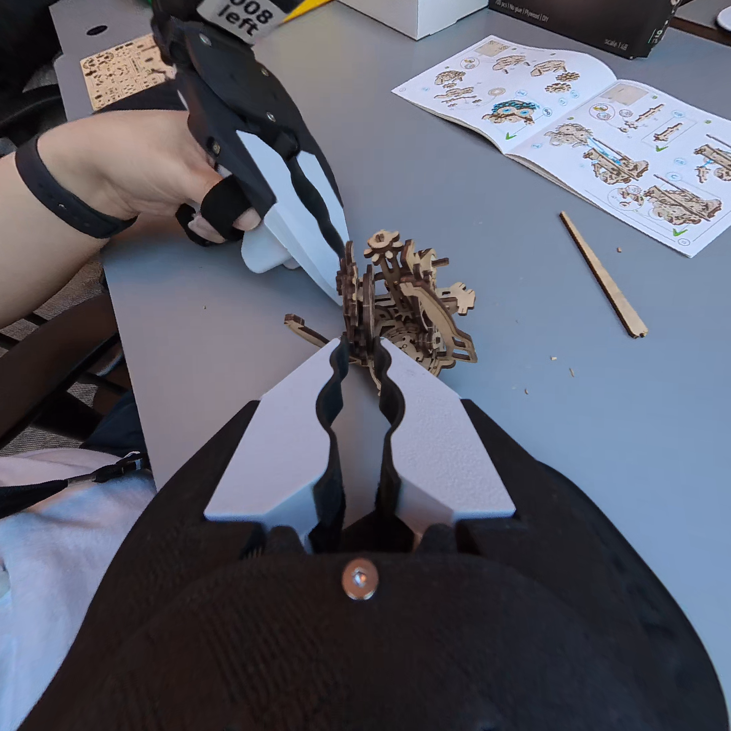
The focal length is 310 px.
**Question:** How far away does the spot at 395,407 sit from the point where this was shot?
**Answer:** 10.1cm

